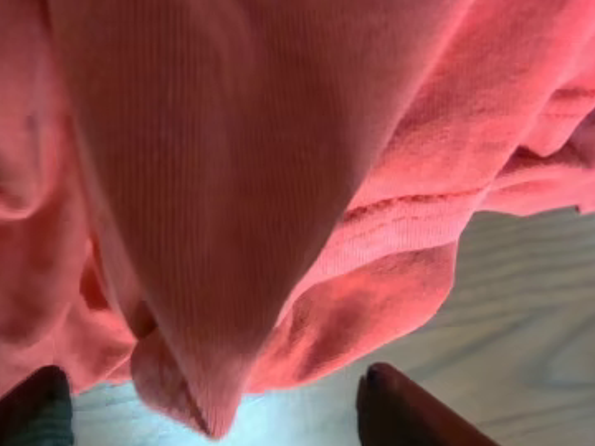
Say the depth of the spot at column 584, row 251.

around 24.8 cm

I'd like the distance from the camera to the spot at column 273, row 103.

around 8.8 cm

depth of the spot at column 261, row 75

around 8.7 cm

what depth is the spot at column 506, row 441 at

around 30.8 cm

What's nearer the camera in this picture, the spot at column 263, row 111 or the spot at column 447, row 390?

the spot at column 263, row 111

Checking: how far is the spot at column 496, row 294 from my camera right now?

around 24.1 cm

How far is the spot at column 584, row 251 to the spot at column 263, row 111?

around 20.6 cm

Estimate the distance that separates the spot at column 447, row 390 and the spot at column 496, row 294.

around 5.4 cm

